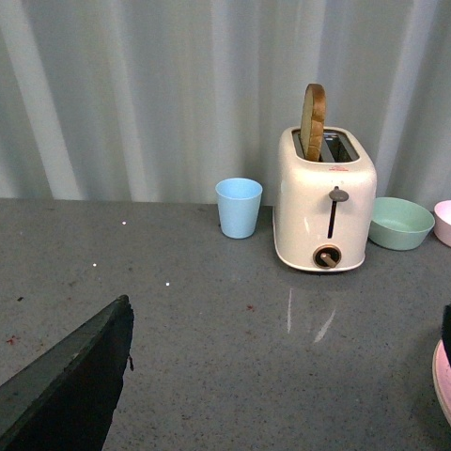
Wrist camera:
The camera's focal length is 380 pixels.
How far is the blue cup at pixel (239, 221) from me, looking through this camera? 0.613 meters
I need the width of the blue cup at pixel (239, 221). 0.066 meters
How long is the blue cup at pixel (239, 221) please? 0.103 meters
